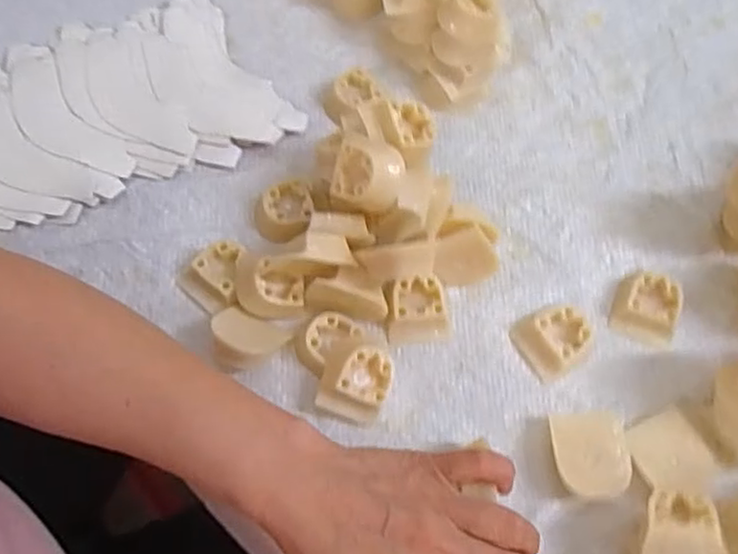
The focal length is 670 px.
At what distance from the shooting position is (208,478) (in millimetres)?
314

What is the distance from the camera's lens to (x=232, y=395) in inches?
12.67

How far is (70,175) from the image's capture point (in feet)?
1.38

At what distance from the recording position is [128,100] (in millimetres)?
439

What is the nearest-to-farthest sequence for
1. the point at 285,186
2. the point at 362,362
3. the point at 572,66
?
the point at 362,362 → the point at 285,186 → the point at 572,66

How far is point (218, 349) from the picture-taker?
1.189 feet

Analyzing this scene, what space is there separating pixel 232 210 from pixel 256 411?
15.0 cm

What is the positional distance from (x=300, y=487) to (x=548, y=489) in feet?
0.46

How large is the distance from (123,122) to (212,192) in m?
0.07

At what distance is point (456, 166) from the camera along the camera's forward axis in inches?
17.43

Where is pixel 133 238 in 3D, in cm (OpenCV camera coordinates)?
(-14.6, -2.4, 41.5)

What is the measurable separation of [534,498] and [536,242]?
0.510ft

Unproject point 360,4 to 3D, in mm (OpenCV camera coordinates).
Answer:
(-6, -194, 478)

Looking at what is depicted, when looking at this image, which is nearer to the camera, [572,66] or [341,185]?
[341,185]

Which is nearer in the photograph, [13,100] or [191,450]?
[191,450]

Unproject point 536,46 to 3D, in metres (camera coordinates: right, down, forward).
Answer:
(0.119, -0.164, 0.476)

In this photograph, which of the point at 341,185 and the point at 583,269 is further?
the point at 583,269

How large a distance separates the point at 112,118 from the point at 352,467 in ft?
0.90

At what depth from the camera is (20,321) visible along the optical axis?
29.2 cm

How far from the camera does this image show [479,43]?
422 mm

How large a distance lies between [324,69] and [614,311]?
25.4cm

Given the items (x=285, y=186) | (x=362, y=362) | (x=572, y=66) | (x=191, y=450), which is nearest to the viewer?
(x=191, y=450)

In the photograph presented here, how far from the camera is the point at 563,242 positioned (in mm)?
426
